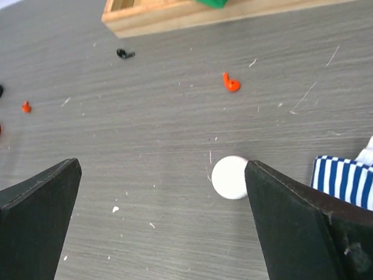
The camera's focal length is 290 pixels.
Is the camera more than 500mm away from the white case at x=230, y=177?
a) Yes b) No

b)

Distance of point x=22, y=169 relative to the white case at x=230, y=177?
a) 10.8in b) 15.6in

b)

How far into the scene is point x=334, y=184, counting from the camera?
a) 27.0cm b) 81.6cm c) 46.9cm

a)

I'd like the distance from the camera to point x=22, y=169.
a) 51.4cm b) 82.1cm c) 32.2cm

a)

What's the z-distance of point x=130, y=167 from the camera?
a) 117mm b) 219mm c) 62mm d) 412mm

d)

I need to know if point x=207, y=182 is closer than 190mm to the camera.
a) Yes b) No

b)

